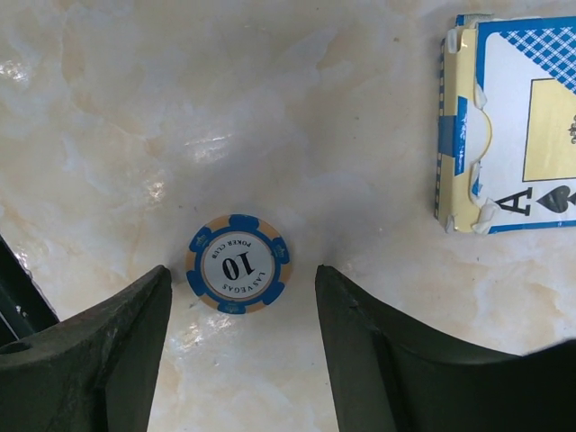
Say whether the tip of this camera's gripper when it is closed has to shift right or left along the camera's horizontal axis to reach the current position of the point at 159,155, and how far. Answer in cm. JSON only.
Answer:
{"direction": "left", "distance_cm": 3.0}

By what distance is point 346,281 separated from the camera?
12.4 centimetres

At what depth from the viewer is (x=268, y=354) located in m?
0.160

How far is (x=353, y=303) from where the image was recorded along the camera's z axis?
0.104 meters

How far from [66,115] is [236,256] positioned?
7.9cm

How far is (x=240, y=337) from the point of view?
15.7 centimetres

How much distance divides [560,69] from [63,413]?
15.3 cm

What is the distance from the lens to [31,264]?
0.464 ft

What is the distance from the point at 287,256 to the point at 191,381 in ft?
0.223

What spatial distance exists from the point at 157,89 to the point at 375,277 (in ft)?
0.353

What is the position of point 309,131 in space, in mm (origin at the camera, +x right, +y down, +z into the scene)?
(7, -30, 140)

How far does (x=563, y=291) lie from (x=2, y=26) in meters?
0.231

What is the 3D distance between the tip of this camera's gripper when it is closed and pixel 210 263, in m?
0.014

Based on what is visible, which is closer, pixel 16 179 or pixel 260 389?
pixel 16 179

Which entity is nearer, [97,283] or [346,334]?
[346,334]

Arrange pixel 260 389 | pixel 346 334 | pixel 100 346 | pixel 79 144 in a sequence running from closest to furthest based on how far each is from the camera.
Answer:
pixel 100 346
pixel 346 334
pixel 79 144
pixel 260 389

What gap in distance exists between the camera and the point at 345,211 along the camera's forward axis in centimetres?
14.8

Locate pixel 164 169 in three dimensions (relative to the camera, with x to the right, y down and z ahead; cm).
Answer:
(-4.5, -1.7, 13.8)

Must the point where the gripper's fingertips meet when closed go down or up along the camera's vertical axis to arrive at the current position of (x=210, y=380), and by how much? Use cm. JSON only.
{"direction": "down", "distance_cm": 4.7}

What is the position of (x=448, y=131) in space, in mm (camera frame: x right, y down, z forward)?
(52, -27, 131)

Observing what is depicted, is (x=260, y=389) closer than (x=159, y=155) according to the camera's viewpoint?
No

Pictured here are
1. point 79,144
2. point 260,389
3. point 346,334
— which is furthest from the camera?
point 260,389

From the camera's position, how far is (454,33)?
0.121m

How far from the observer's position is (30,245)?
0.140 metres

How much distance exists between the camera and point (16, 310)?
5.64 inches

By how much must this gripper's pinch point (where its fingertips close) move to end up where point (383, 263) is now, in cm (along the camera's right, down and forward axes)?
(5.3, -0.3, 0.7)
